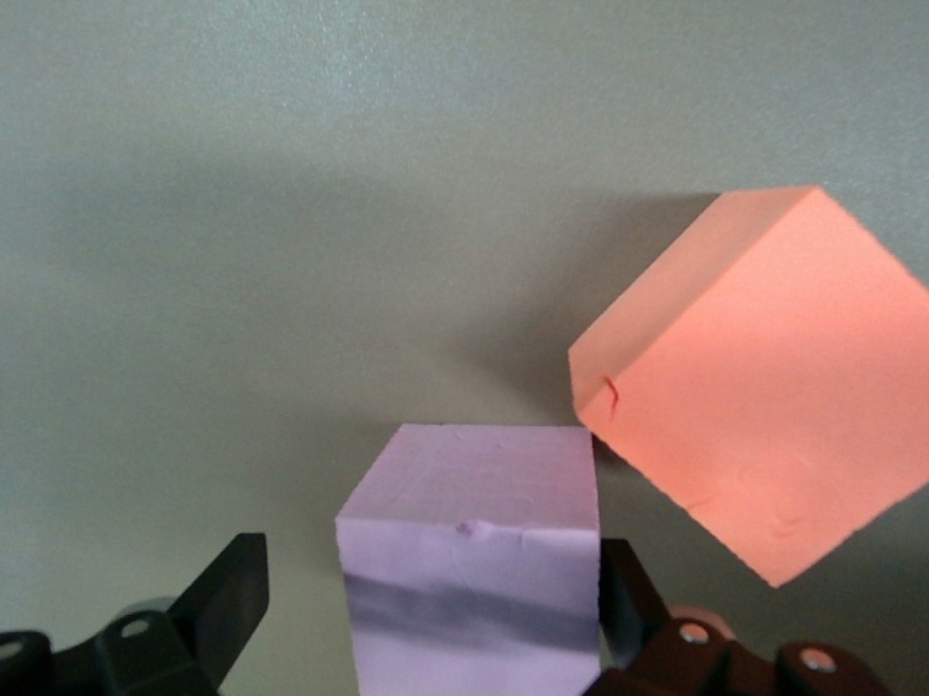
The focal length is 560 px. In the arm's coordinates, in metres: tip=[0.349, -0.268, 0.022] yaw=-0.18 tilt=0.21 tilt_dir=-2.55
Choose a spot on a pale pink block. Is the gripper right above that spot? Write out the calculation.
Pale pink block: pixel (472, 572)
Spot straight below the gripper: (433, 566)
Error right in the picture ≈ 0.017 m
Error up in the picture ≈ 0.019 m
Picture right, in the arm's axes = (cos(yaw), sin(yaw)) = (cos(-0.18), sin(-0.18)) = (0.984, -0.179)
Picture up, in the arm's axes = (-sin(yaw), cos(yaw)) = (0.179, 0.984)
Move = error right * picture right + error up * picture up = 0.017 * (0.984, -0.179) + 0.019 * (0.179, 0.984) = (0.020, 0.016) m
Target = tip + move = (0.349, -0.268) + (0.020, 0.016) = (0.369, -0.252) m
Distance to move = sqrt(0.020^2 + 0.016^2) = 0.026 m
Lined up (within 0.02 m)? 0.026 >= 0.02, so no
